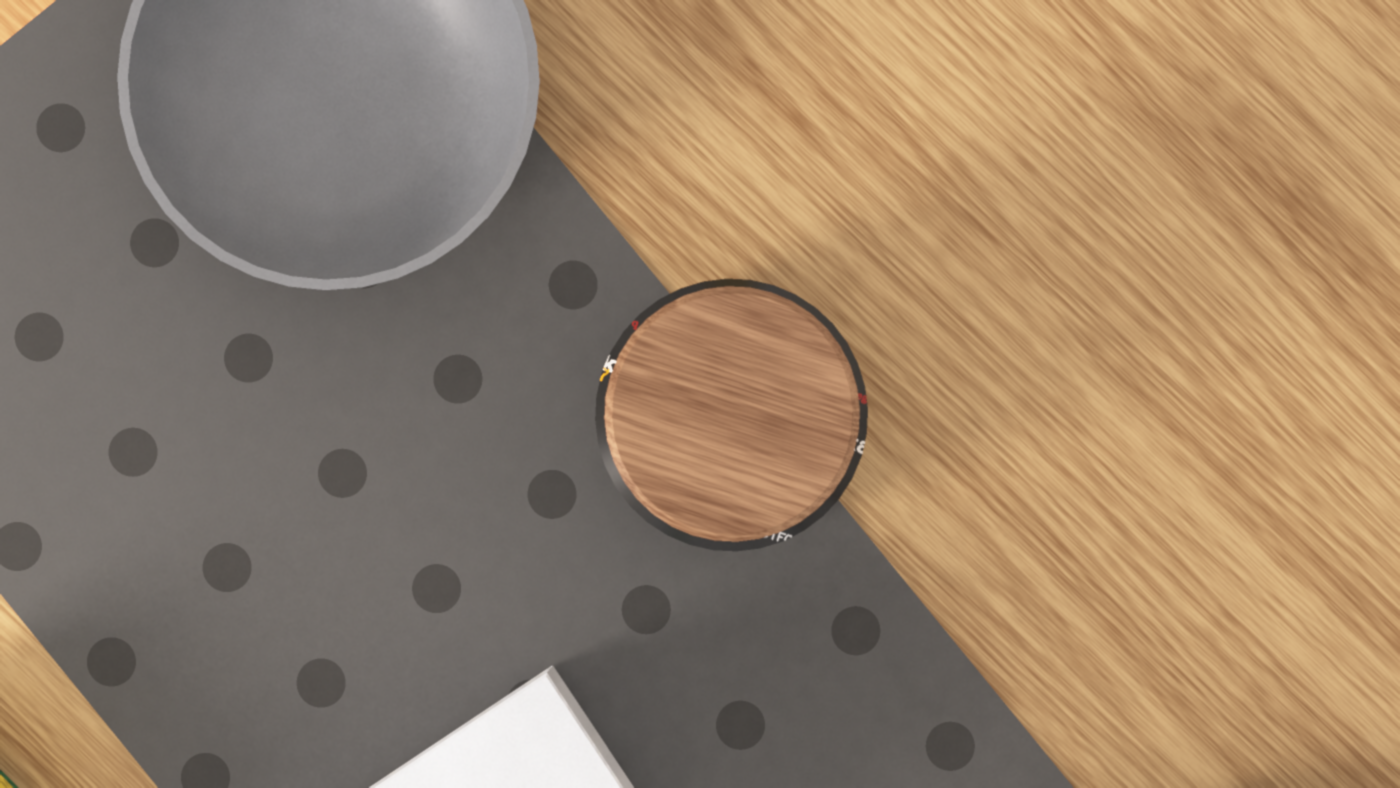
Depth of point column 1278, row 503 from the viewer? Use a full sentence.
The camera is separated from point column 1278, row 503 by 1.28 m.
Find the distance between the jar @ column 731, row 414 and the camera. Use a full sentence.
The camera depth at the jar @ column 731, row 414 is 1.15 m.
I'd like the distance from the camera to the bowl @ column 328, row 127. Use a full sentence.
The camera sees the bowl @ column 328, row 127 at a depth of 1.28 m.
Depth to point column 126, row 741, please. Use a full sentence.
Point column 126, row 741 has a depth from the camera of 1.28 m.
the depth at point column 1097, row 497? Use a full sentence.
From the look of it, point column 1097, row 497 is 1.28 m from the camera.
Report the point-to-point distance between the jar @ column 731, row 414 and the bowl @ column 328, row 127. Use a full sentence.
The 3D distance between the jar @ column 731, row 414 and the bowl @ column 328, row 127 comes to 0.19 m.
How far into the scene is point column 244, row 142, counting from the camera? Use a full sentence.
The depth of point column 244, row 142 is 1.28 m.
